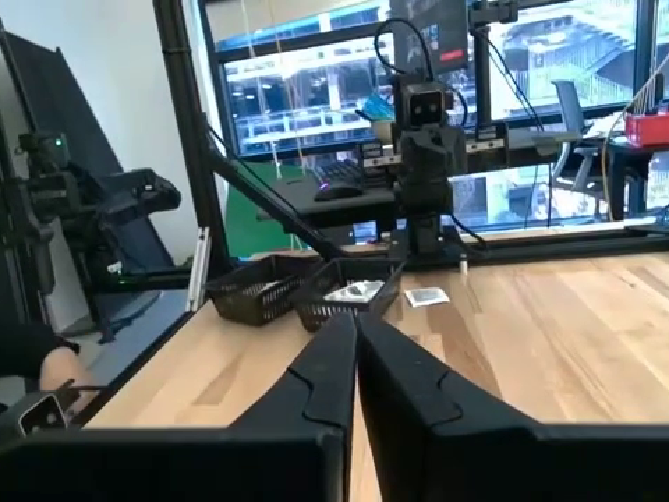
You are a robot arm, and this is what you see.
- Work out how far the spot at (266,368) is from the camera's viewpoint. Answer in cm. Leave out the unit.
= 50.6
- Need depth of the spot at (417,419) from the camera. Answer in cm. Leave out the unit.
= 6.2
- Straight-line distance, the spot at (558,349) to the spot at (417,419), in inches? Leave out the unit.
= 18.6
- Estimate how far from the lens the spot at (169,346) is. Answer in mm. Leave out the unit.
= 590
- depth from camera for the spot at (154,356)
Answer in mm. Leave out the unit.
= 568
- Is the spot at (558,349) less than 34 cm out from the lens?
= no
